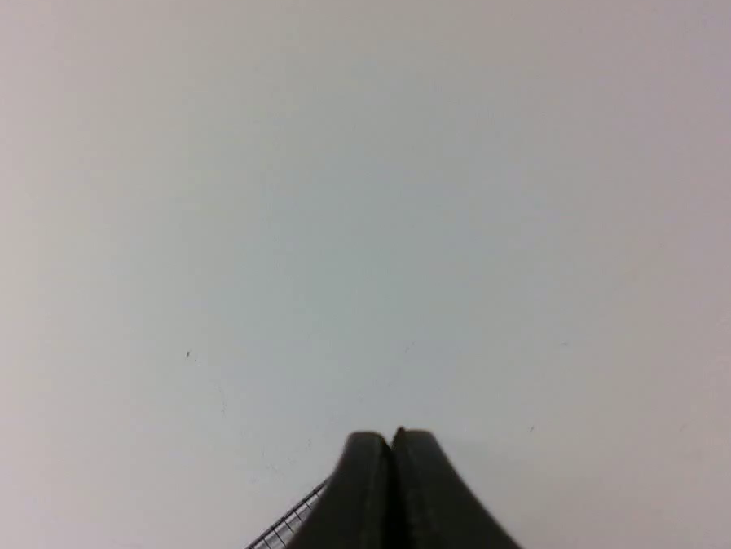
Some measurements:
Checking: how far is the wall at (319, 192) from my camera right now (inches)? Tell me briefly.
The camera is separated from the wall at (319, 192) by 22.8 inches.
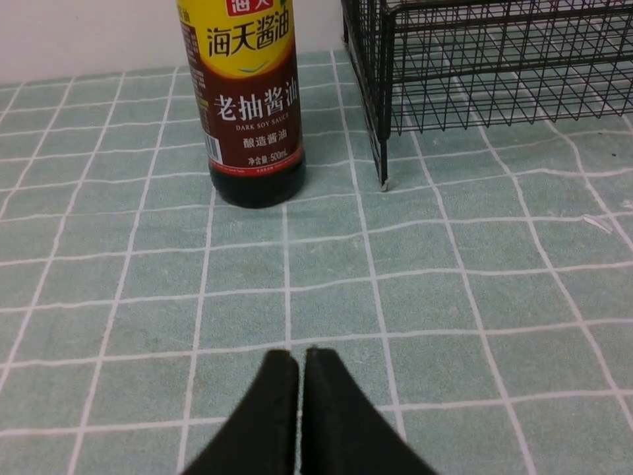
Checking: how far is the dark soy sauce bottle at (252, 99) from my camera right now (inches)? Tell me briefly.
The camera is separated from the dark soy sauce bottle at (252, 99) by 12.6 inches.
